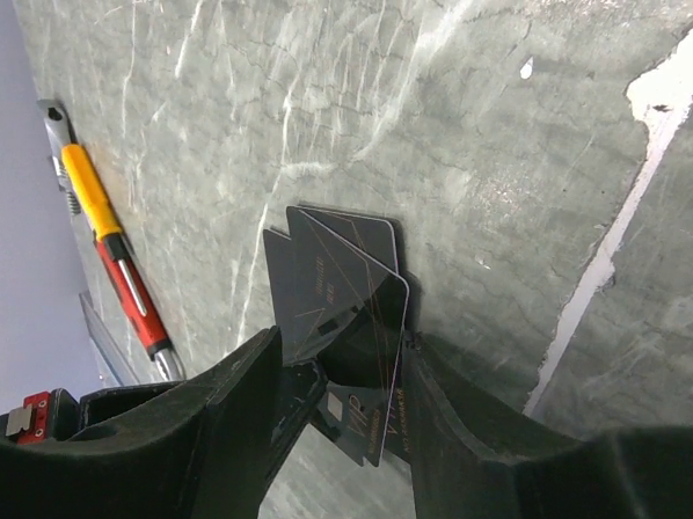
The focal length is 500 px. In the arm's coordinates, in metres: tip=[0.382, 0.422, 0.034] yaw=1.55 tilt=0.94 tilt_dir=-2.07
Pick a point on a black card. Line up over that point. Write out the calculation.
Black card: pixel (351, 294)
Spot straight below the gripper: (378, 320)
Gap right in the picture ≈ -0.012 m
Gap up in the picture ≈ 0.004 m
Picture right, in the arm's axes = (cos(yaw), sin(yaw)) = (cos(1.55), sin(1.55)) = (0.021, 1.000)
Picture up, in the arm's axes = (-sin(yaw), cos(yaw)) = (-1.000, 0.021)
Move = gap right × picture right + gap up × picture up = -0.012 × (0.021, 1.000) + 0.004 × (-1.000, 0.021) = (-0.004, -0.012) m
Goal = tip + move = (0.382, 0.422) + (-0.004, -0.012) = (0.378, 0.410) m
Distance to move = √((-0.004)² + (-0.012)²) = 0.013 m
Lined up already (within 0.02 m)? 0.013 < 0.02, so yes
